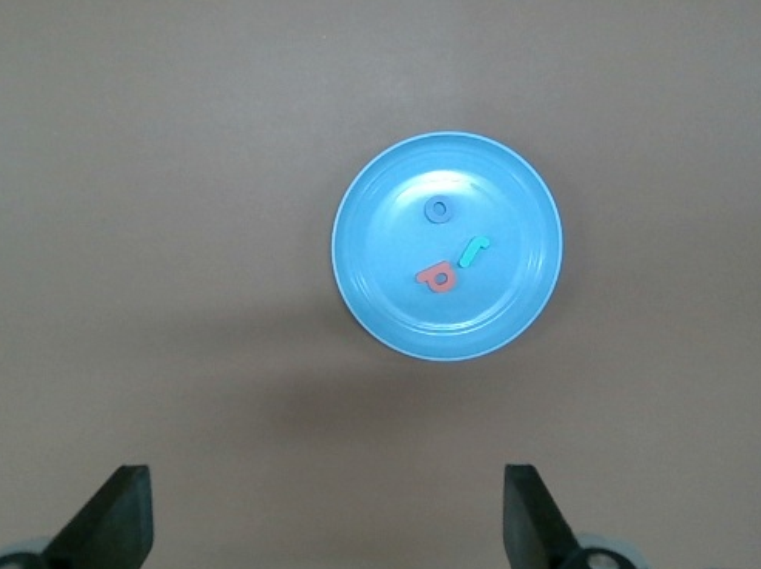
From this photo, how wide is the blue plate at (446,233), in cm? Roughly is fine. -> 20 centimeters
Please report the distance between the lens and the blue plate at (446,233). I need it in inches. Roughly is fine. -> 21 inches
